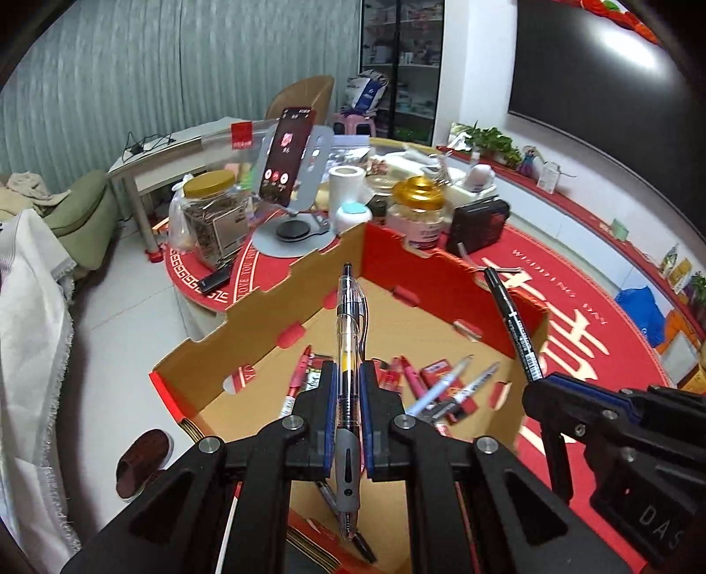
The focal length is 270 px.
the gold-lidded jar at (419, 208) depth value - 399 mm
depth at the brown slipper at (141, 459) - 444 mm
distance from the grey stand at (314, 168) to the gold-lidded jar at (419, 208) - 174 mm
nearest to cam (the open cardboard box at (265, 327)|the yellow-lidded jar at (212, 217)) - The open cardboard box
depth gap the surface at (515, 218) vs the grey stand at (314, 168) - 1155 mm
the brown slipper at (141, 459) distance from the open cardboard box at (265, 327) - 593 mm
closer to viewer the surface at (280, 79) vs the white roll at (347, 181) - The white roll at (347, 181)
